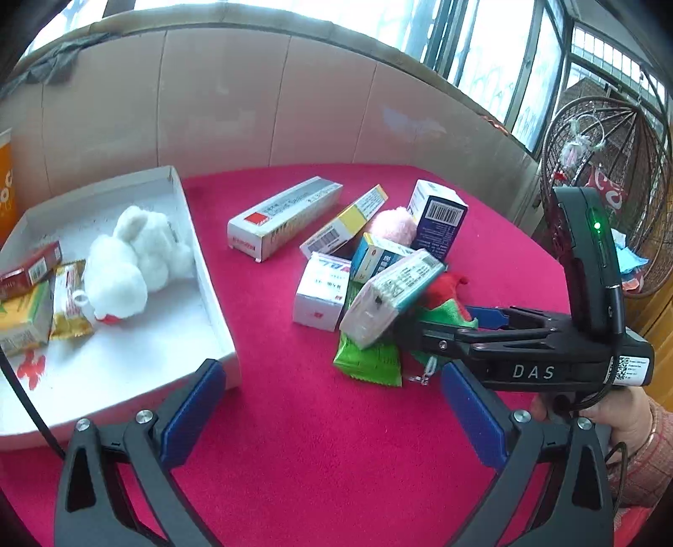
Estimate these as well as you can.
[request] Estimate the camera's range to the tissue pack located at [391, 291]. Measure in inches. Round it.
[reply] 6 in
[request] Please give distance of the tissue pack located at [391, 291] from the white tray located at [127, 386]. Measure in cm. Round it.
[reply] 18 cm
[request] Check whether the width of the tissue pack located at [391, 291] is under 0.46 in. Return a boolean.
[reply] false
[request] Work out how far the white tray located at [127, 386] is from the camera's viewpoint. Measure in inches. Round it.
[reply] 5 in
